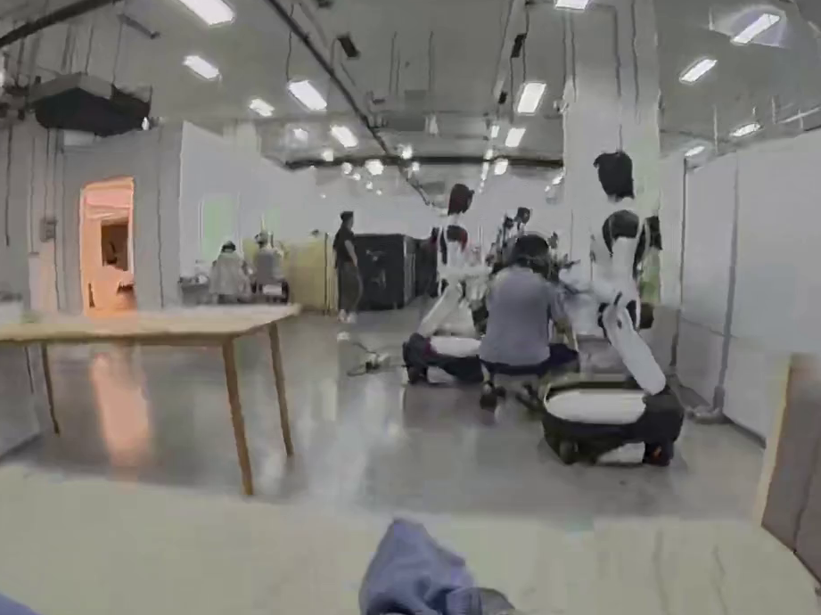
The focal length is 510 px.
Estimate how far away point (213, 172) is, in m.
6.679
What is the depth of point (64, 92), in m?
4.281
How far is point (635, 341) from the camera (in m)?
2.378
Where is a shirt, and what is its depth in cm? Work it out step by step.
Position in the image: (525, 307)
Edges: (516, 366), (529, 269)
Span in pixels = √((529 - 516)² + (366 - 269)²) = 98 px
Real span ≈ 58.7 cm
Depth = focal length × real span / span in pixels = 510 × 58.7 / 98 = 305.5 cm
